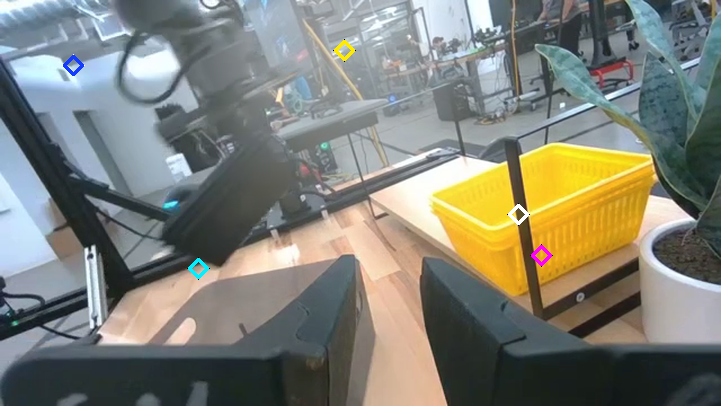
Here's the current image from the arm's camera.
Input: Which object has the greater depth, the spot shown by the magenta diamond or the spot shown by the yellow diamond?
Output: the spot shown by the yellow diamond
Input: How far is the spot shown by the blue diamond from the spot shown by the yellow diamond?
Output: 2984mm
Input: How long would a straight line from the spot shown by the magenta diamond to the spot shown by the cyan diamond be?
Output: 605mm
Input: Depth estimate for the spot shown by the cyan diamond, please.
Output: 685mm
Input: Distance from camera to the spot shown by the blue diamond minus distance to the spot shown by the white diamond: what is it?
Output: 3740mm
